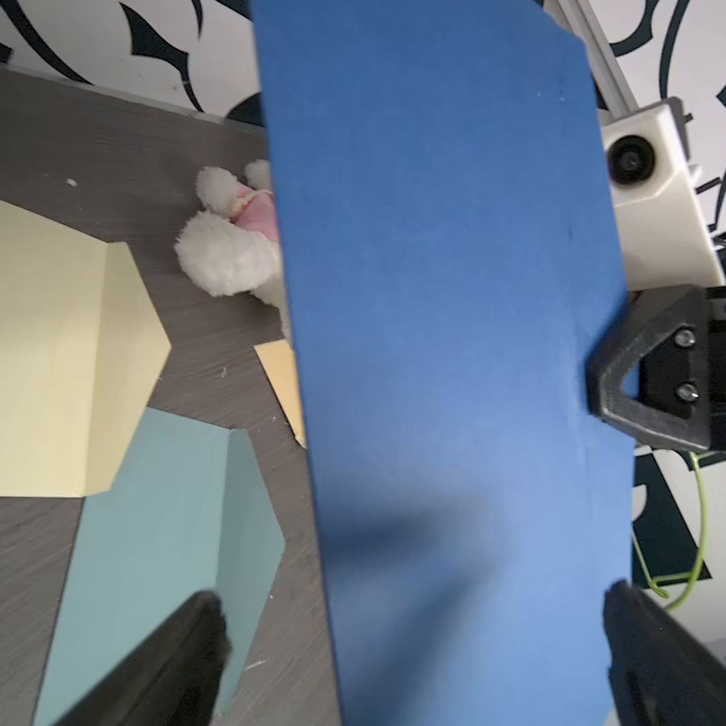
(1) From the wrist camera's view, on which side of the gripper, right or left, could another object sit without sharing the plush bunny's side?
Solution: right
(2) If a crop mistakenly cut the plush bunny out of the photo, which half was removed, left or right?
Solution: left
